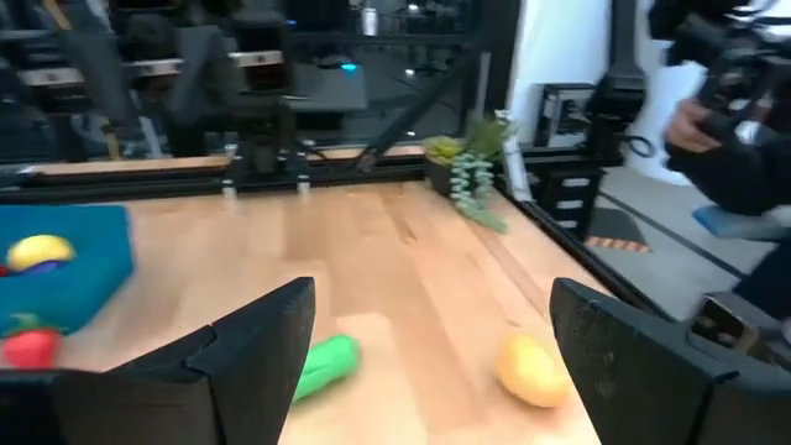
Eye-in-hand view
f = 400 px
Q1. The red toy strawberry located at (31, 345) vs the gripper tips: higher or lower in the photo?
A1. In the photo, the red toy strawberry located at (31, 345) appears lower than the gripper tips.

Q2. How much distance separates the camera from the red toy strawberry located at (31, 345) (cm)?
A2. Depth: 29.1 cm.

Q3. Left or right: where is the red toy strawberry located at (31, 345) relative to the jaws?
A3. Hmm, left.

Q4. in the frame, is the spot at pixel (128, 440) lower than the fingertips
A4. Yes.

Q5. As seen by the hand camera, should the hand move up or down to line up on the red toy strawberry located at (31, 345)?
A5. Should be down.

